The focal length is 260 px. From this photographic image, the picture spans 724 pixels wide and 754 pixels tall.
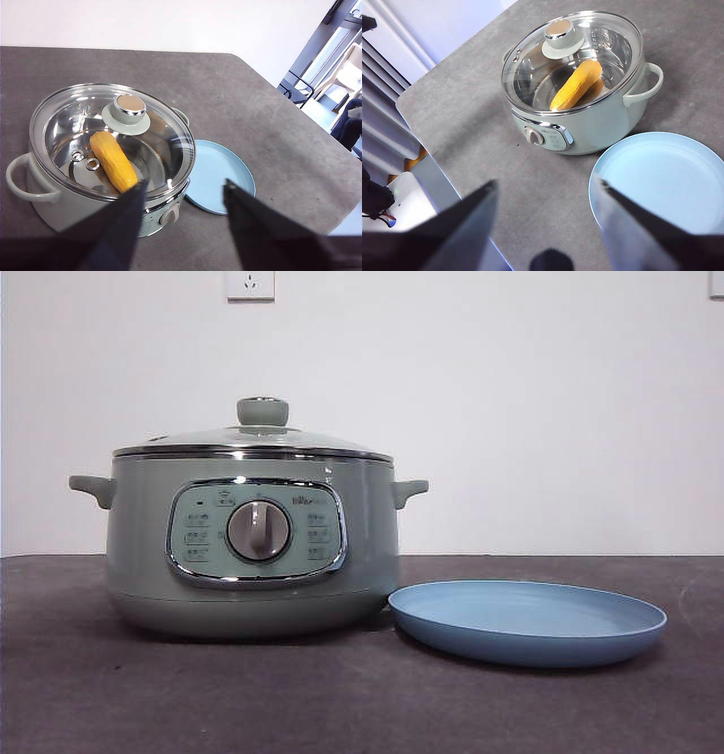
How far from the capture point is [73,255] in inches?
2.49

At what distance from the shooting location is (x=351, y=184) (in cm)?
75.7

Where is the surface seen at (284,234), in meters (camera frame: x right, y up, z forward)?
(0.030, -0.030, 0.079)

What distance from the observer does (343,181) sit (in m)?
0.758

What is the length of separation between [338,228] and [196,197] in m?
0.363

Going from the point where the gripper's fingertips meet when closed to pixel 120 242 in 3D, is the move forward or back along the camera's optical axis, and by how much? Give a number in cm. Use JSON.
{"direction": "back", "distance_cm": 3.8}

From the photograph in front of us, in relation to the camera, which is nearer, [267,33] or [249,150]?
[249,150]

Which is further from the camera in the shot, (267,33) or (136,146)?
(267,33)

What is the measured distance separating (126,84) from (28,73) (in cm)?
23.4

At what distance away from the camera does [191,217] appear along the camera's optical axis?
48.6 cm

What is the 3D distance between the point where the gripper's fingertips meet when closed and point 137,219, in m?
0.030

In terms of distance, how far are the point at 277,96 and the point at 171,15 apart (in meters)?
0.517

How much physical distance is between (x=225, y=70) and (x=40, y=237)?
872mm

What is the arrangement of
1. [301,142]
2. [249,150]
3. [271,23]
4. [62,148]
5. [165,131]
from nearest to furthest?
1. [62,148]
2. [165,131]
3. [249,150]
4. [301,142]
5. [271,23]

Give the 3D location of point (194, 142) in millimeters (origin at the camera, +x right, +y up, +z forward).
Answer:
(15, -10, 431)

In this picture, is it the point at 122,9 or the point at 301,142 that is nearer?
the point at 122,9

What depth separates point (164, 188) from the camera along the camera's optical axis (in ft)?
1.139

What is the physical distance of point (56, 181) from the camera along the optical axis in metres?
0.302

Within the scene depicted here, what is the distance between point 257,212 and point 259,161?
62.1 centimetres

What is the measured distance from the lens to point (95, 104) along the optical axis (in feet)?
1.449

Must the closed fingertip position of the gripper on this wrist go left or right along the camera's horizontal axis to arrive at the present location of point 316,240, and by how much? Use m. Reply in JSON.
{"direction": "right", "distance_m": 0.029}

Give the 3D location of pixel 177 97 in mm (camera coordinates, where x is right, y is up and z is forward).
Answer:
(-24, 116, 774)

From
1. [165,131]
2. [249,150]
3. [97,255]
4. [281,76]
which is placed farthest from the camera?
[281,76]

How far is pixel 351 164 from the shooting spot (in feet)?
2.774

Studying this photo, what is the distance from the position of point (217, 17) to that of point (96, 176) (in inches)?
32.62

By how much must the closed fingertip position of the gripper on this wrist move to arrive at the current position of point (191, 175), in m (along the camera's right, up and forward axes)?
(0.015, -0.060, 0.419)

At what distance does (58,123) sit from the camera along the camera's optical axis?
1.284 ft
